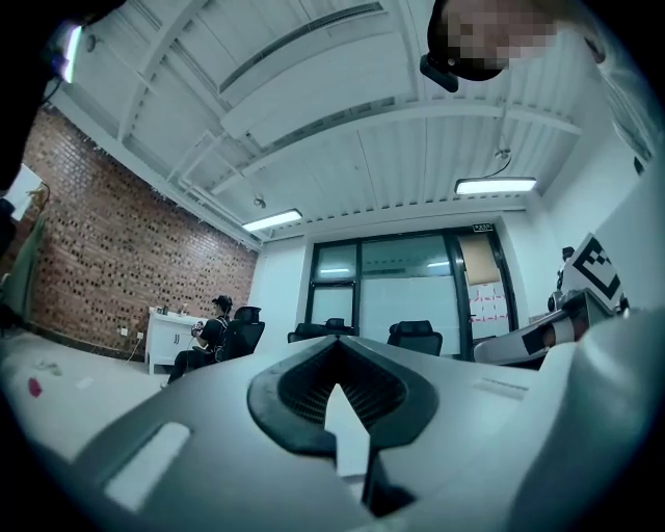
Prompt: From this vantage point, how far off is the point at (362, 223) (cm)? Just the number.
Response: 258.9

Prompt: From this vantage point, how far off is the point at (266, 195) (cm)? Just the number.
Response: 234.6

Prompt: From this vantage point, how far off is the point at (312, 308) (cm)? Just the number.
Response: 280.1

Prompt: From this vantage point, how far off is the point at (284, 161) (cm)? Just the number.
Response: 176.3

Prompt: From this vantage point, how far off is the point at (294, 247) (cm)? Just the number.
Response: 308.8

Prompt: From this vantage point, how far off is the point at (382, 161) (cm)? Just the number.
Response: 169.2

